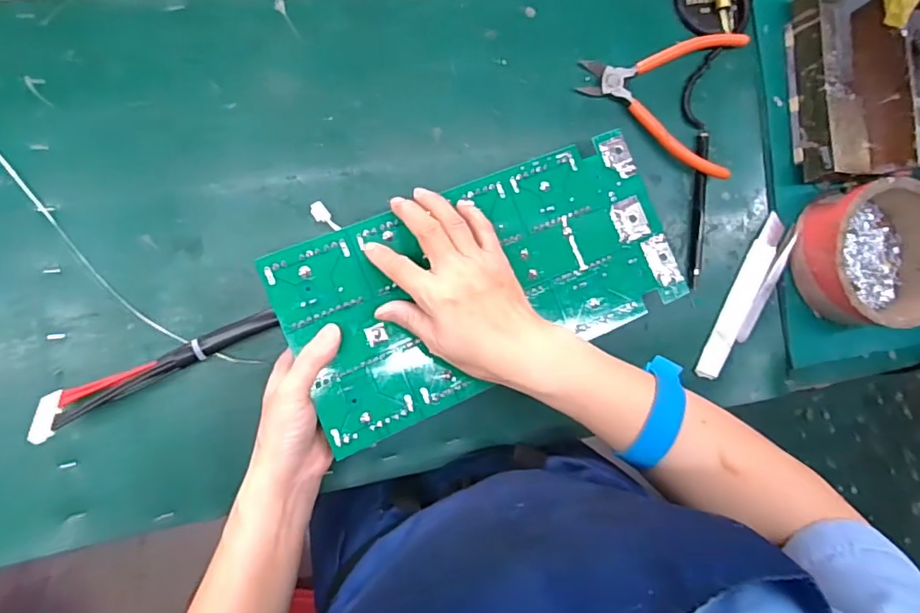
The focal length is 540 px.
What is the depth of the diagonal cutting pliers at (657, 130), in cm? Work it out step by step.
Edges: (580, 61), (730, 177)
Actual span parallel to the image plane ≈ 15.9 cm
Apparent span = √((730 - 580)² + (177 - 61)²) = 190 px
Distance from the camera = focal length × actual span / apparent span = 540 × 15.9 / 190 = 45.2 cm
